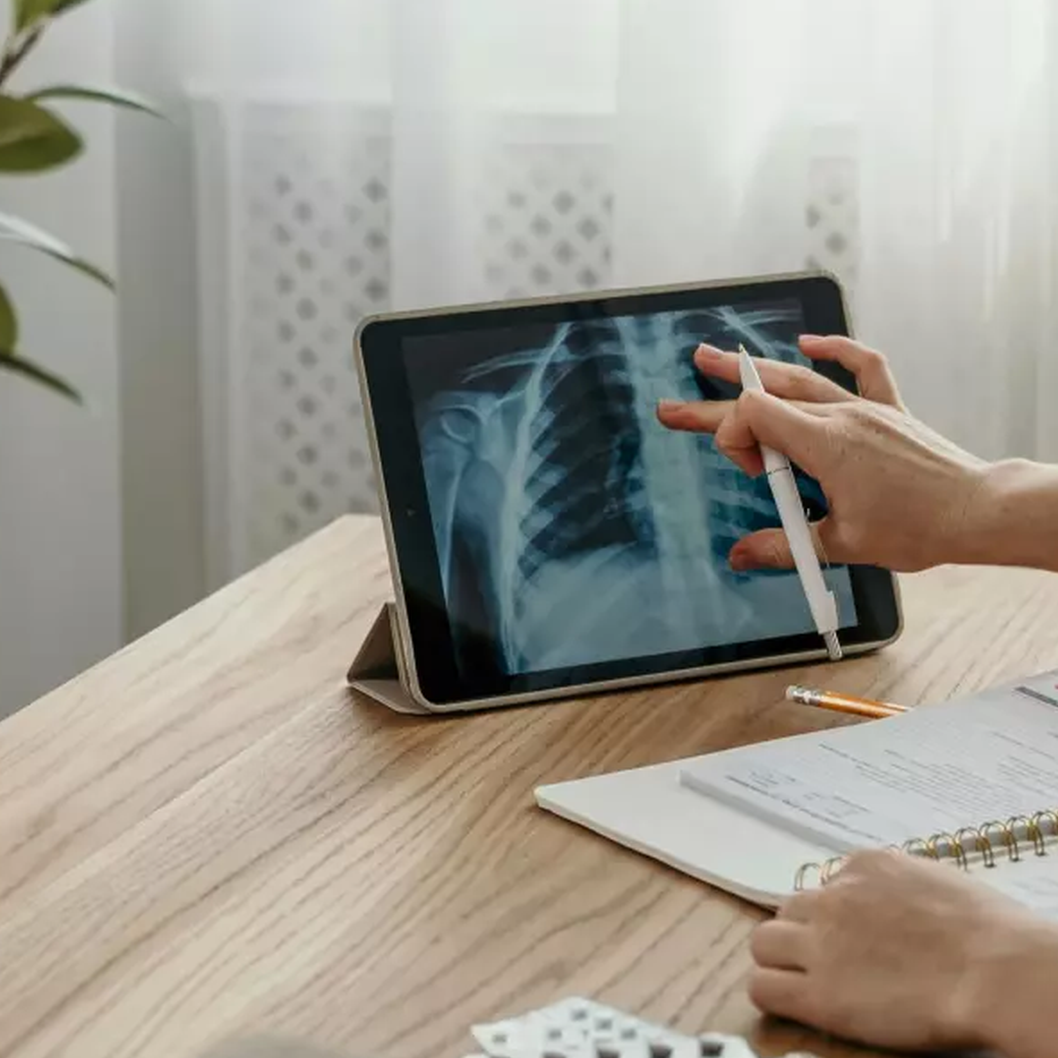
Is the white stylus pen at (795, 523)'s width under 2.1 cm? Return a boolean. -> true
width of the tablet computer at (589, 494)? No need to be exact. -> ~24 cm
